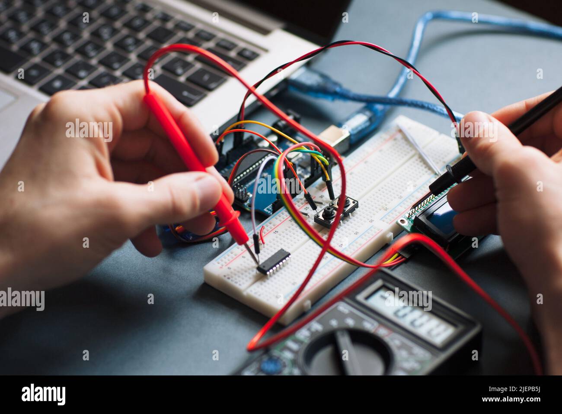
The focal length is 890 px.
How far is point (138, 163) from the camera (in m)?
0.46
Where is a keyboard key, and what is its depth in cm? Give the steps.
Pixel: (180, 91)
Edge pixels: (156, 78), (199, 100)
Apparent size = √((199 - 156)² + (100 - 78)²) = 48 px
Actual size ≈ 2.9 cm
Distance = focal length · actual size / apparent size = 890 · 2.9 / 48 = 53.8 cm
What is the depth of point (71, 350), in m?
0.41
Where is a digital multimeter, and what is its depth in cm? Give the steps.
Pixel: (377, 336)
Edge pixels: (237, 372), (478, 322)
Apparent size = √((478 - 237)² + (372 - 322)²) = 246 px
Actual size ≈ 10.6 cm
Distance = focal length · actual size / apparent size = 890 · 10.6 / 246 = 38.3 cm
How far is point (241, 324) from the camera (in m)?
0.42
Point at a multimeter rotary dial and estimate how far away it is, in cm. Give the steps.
Pixel: (346, 354)
Edge pixels: (302, 354), (390, 354)
Apparent size = 390 - 302 = 88 px
Actual size ≈ 3.7 cm
Distance = focal length · actual size / apparent size = 890 · 3.7 / 88 = 37.4 cm
